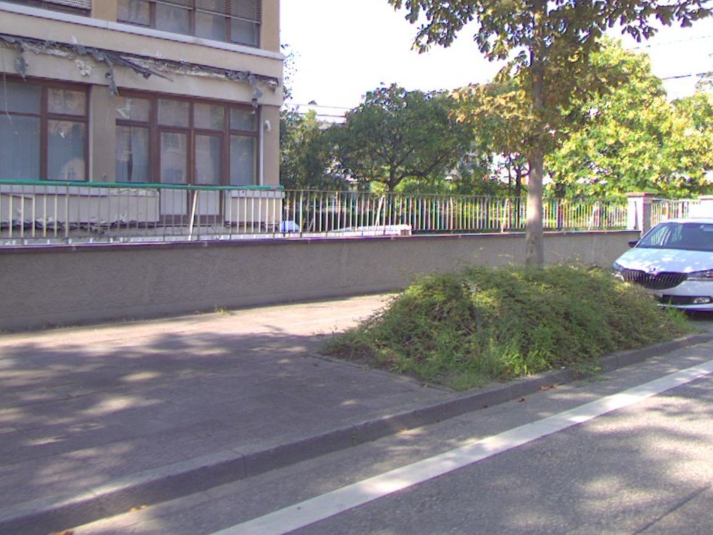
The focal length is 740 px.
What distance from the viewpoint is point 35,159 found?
17.8 m

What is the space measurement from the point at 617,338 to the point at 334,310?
3769 mm

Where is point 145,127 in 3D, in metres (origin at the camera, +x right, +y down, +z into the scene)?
(-5.88, -3.73, 20.00)

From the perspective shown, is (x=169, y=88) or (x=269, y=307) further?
(x=169, y=88)

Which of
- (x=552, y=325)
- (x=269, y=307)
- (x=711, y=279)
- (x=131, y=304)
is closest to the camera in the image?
(x=552, y=325)

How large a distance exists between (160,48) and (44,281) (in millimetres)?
12679

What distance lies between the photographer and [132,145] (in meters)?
19.7

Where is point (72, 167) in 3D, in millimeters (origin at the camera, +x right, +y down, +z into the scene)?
(-7433, -2483, 18591)

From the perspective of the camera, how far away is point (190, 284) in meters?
10.1

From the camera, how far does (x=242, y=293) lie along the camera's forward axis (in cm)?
1084

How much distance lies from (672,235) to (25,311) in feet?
35.6

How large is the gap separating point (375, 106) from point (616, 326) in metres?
28.9

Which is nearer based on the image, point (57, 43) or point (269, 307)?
point (269, 307)

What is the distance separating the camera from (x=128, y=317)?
9289 millimetres

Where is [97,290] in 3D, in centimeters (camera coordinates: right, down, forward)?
(-327, 29, 910)

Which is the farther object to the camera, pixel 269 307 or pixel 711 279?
pixel 711 279

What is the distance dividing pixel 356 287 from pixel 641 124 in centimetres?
2062

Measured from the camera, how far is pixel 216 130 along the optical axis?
21.5 meters

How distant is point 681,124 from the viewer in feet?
91.7

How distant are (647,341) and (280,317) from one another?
14.1 ft

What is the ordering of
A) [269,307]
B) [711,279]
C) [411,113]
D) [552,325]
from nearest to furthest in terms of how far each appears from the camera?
[552,325] < [269,307] < [711,279] < [411,113]

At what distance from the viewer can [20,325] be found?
8393 millimetres

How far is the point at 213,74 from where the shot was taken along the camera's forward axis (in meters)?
20.9
